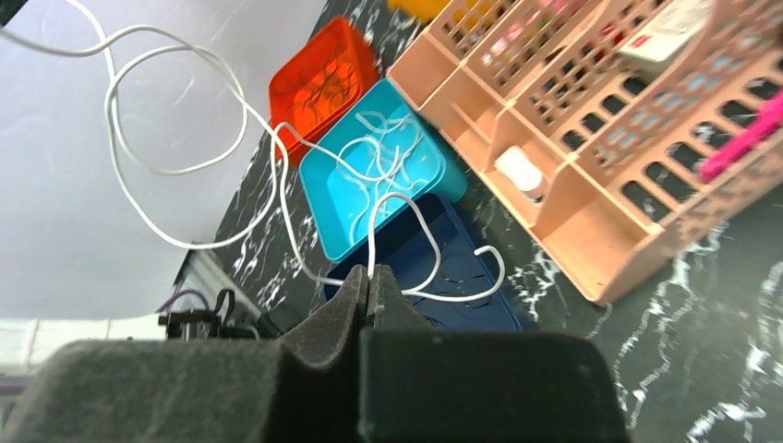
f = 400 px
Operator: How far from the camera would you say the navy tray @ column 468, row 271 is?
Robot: 42.7 cm, roughly.
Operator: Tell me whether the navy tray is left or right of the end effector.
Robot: That's right.
